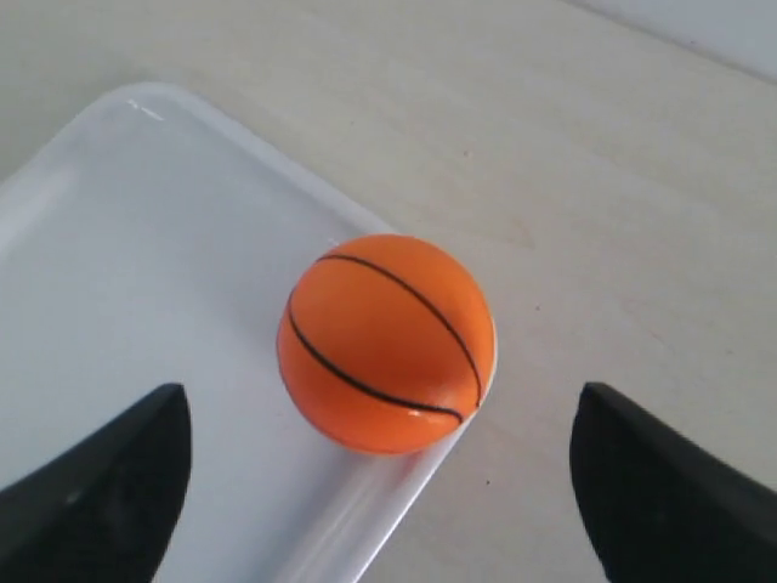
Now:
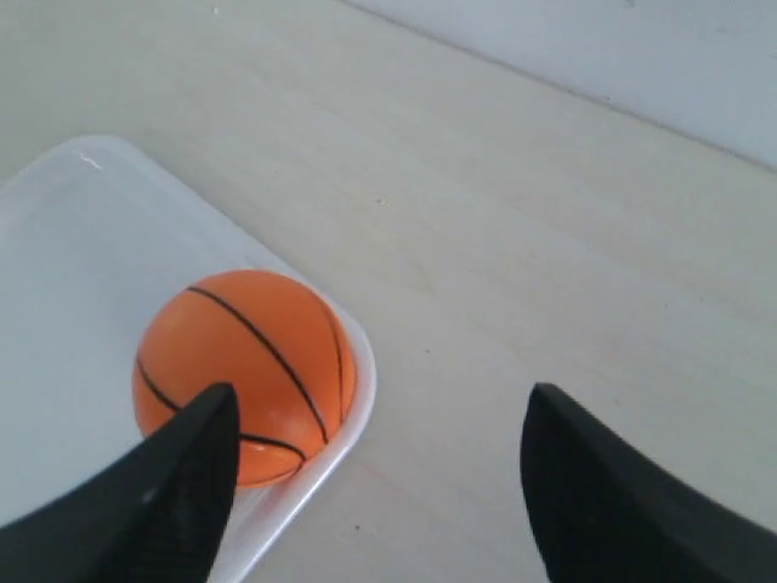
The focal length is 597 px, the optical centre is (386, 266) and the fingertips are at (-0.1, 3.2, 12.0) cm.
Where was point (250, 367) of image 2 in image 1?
[422, 335]
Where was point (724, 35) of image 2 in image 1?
out of view
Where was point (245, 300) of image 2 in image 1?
[405, 268]
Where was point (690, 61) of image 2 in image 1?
out of view
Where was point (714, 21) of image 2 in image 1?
out of view
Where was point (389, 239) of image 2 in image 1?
[478, 193]
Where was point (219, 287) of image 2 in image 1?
[371, 254]
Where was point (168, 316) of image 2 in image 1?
[321, 282]
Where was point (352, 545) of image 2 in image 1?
[482, 499]
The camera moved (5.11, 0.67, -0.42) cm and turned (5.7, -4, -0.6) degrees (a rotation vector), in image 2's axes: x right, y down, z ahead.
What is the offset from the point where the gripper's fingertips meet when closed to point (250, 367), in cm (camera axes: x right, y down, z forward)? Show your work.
Same point in image 1: (422, 335)
Lens distortion: small
With the camera's turn undone = (422, 335) rotated by (-5.7, 4, 0.6) degrees = (464, 397)
Disparity in x = 464 − 250 = 214 px
Pixels from centre = 464 − 386 = 78 px
Depth = (focal length × move right − pixels from centre × move ahead) ÷ disparity = (597 × 5.11 − 78 × (-0.42)) ÷ 214 = (3050.67 − (-32.76)) ÷ 214 = 3083.43 ÷ 214 = 14.4 cm
Right of the camera = (x − centre x) × depth ÷ focal length = (250 − 386) × 14.4 ÷ 597 = -3.3 cm
Down from the camera = (y − centre y) × depth ÷ focal length = (367 − 266) × 14.4 ÷ 597 = 2.4 cm
From the fingertips = (right, down, depth) − fingertips = (-3.3, 2.4, 14.4) − (-0.1, 3.2, 12.0) = (-3.2, -0.8, 2.4) cm
Would the fingertips close on that exact spot? no
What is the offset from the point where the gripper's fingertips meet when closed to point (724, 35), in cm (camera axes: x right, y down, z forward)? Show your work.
Same point in image 1: out of view, so can't triangulate
Estimated depth ≈ 19.9 cm
Right of the camera ≈ 11.1 cm
Down from the camera ≈ -7.6 cm
From the fingertips = (right, down, depth) − fingertips = (11.1, -7.6, 19.9) − (-0.1, 3.2, 12.0) = (11.2, -10.8, 7.9) cm
Would the fingertips close on that exact spot? no
